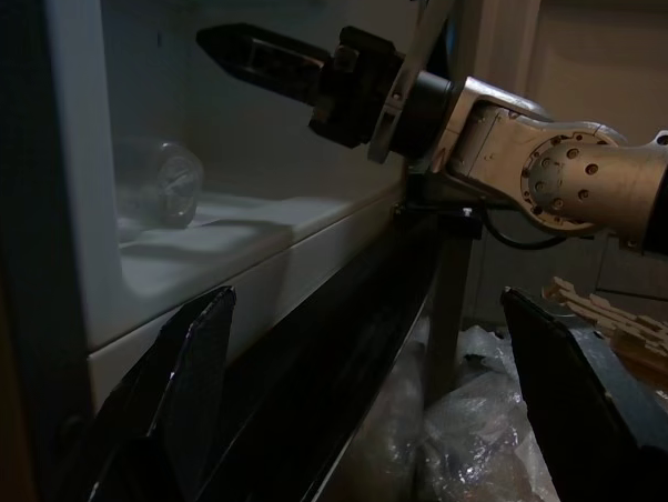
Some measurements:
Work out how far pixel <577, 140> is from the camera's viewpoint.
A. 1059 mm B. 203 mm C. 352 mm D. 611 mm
B
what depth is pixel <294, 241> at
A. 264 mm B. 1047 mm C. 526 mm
A
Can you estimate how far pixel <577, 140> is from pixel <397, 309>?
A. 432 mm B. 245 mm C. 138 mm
C
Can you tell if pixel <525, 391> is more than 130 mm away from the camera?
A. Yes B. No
B
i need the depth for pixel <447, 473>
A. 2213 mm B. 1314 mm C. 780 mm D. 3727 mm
C
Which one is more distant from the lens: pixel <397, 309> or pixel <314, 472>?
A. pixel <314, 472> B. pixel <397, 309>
B
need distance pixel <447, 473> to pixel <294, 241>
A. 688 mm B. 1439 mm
A
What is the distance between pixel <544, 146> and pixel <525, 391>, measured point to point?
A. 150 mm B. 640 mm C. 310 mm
A
